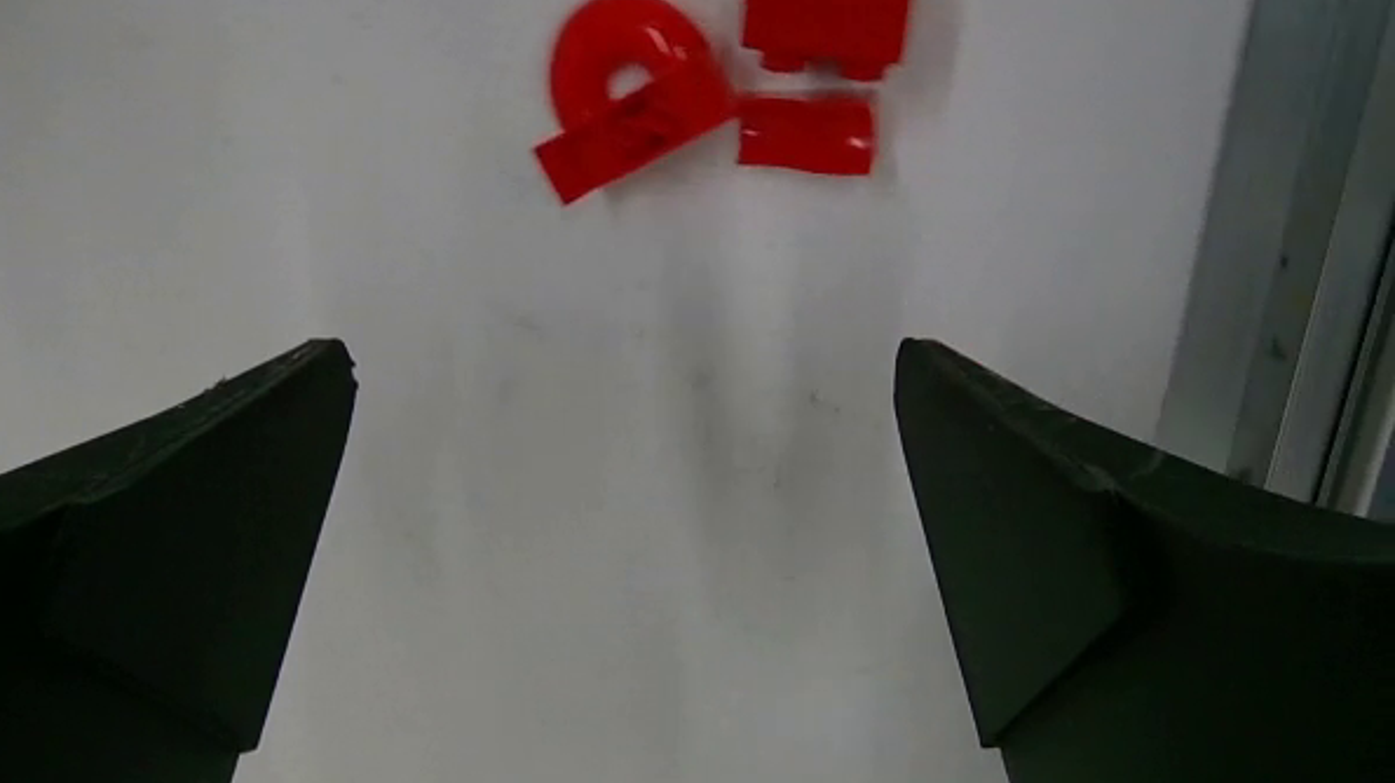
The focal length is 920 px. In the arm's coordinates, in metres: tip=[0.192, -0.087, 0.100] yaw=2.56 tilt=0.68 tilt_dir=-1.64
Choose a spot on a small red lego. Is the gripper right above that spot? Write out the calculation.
Small red lego: at (819, 3)
Where the gripper would land: (755, 230)
Error right in the image ≈ 0.020 m
Error up in the image ≈ 0.055 m
Image right, in the arm's axes = (cos(yaw), sin(yaw)) = (cos(2.56), sin(2.56)) = (-0.836, 0.549)
Image up, in the arm's axes = (-sin(yaw), cos(yaw)) = (-0.549, -0.836)
Move = error right · image right + error up · image up = 0.020 · (-0.836, 0.549) + 0.055 · (-0.549, -0.836) = (-0.047, -0.035) m
New position = tip + move = (0.192, -0.087) + (-0.047, -0.035) = (0.145, -0.122) m
Length of the move = √((-0.047)² + (-0.035)²) = 0.059 m
Lined up (within 0.02 m)? 0.059 ≥ 0.02, so no
